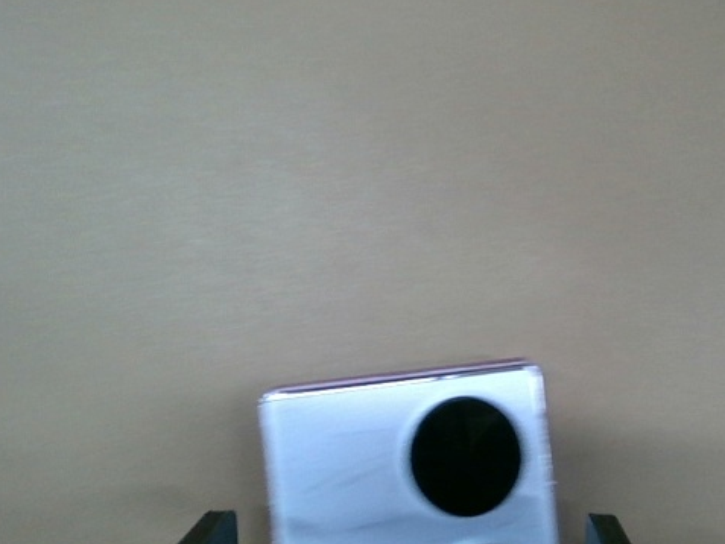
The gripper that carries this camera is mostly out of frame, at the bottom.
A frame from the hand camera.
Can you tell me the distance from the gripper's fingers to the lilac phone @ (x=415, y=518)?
roughly 11 mm
